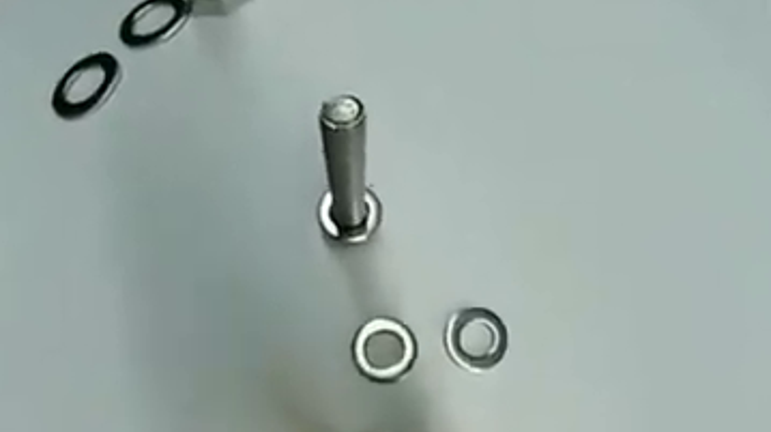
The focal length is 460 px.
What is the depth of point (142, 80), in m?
0.164
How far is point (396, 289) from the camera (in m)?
0.139
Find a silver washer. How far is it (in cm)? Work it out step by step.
Position in the image: (467, 319)
Edges: (476, 308), (476, 370)
Size in pixels = 370 − 308 = 62 px
Physical size ≈ 1.9 cm
Distance from the camera = focal length × physical size ÷ size in pixels = 460 × 1.9 ÷ 62 = 14.1 cm
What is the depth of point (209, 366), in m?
0.131
